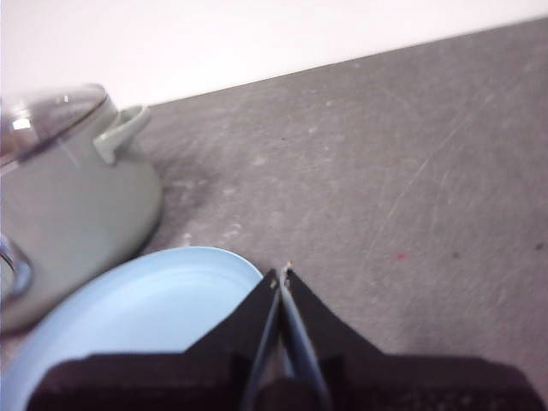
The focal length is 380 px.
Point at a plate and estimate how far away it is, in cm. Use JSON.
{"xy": [155, 304], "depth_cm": 31.3}
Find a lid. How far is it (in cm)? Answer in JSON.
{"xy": [35, 117], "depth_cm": 42.5}
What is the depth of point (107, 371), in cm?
5.4
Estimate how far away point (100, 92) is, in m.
0.376
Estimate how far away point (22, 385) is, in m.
0.270
